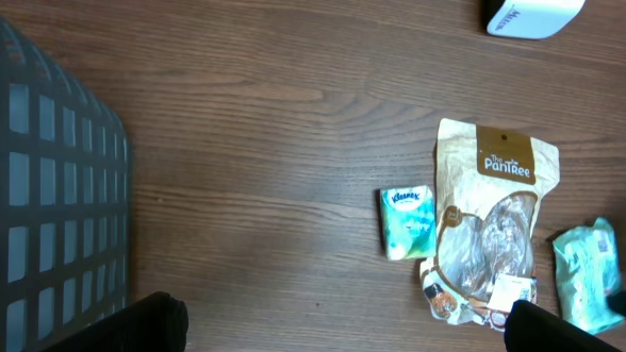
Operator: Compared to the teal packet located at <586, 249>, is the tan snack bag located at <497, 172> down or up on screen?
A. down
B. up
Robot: B.
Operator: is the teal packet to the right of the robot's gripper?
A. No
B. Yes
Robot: B.
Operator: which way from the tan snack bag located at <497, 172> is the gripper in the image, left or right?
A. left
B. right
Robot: A.
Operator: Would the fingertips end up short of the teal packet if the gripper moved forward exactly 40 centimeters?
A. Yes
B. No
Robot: B.
